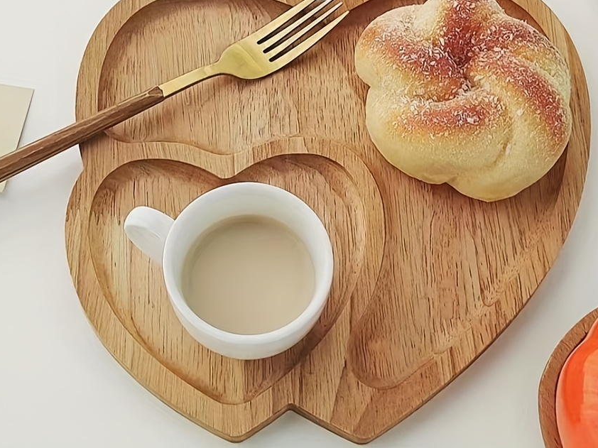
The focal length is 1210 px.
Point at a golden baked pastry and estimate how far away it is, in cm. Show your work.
Location: (465, 93)
Edges: (369, 25), (555, 161)
Size in pixels = √((555 - 369)² + (161 - 25)²) = 230 px
Actual size ≈ 10.7 cm
Depth = focal length · actual size / size in pixels = 1210 · 10.7 / 230 = 56.3 cm
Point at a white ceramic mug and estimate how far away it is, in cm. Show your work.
Location: (197, 222)
Edges: (131, 211), (325, 302)
Size in pixels = √((325 - 131)² + (302 - 211)²) = 214 px
Actual size ≈ 9.0 cm
Depth = focal length · actual size / size in pixels = 1210 · 9.0 / 214 = 50.9 cm
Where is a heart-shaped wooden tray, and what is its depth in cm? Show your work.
Location: (325, 159)
Edges: (80, 81), (506, 322)
Size in pixels = √((506 - 80)² + (322 - 81)²) = 489 px
Actual size ≈ 22.9 cm
Depth = focal length · actual size / size in pixels = 1210 · 22.9 / 489 = 56.7 cm
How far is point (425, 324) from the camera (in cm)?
54.6
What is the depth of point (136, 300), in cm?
54.5
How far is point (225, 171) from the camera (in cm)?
56.8
